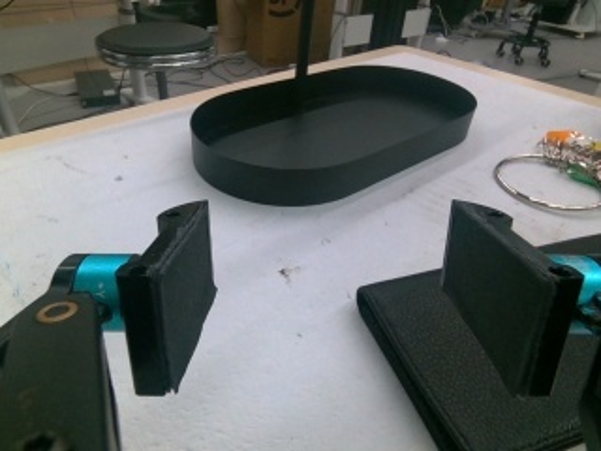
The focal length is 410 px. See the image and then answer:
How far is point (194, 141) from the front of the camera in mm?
300

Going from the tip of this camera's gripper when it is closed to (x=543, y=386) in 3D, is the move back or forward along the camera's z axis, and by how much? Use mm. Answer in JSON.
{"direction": "back", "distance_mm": 36}

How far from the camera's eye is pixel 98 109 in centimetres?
194.0

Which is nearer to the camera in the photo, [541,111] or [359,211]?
[359,211]

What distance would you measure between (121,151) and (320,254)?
0.658ft

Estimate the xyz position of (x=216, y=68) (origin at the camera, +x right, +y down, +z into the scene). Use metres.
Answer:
(-0.536, -1.005, 2.599)

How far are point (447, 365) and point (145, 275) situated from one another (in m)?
0.151

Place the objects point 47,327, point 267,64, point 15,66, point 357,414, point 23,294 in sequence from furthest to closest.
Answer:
point 267,64
point 15,66
point 23,294
point 357,414
point 47,327

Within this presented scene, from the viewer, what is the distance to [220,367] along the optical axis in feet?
0.606

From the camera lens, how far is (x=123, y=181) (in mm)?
302

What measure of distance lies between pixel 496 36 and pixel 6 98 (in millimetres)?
3506

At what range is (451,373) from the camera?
178 mm

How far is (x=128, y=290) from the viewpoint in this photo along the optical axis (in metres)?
0.074

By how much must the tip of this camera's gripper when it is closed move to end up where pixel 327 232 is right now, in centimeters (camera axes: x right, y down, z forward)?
(1.0, -0.3, 15.5)

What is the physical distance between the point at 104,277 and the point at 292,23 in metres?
2.743

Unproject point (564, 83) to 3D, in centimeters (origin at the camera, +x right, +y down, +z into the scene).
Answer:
(174.8, -94.0, 271.2)

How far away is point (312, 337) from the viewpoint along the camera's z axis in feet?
0.660

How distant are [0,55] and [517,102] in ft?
5.619

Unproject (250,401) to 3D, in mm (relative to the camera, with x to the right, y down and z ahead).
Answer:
(-21, 75, 173)

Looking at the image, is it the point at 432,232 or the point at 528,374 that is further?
the point at 432,232

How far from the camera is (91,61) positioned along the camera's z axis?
2133 millimetres

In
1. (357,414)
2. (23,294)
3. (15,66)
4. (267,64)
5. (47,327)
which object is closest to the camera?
(47,327)

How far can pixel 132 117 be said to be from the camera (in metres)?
0.391

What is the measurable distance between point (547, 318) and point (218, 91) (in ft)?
1.609

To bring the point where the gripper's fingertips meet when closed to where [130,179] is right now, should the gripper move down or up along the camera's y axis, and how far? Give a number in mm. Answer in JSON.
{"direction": "up", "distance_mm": 42}

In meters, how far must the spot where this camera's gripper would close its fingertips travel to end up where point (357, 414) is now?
0.094

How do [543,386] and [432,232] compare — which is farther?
[432,232]
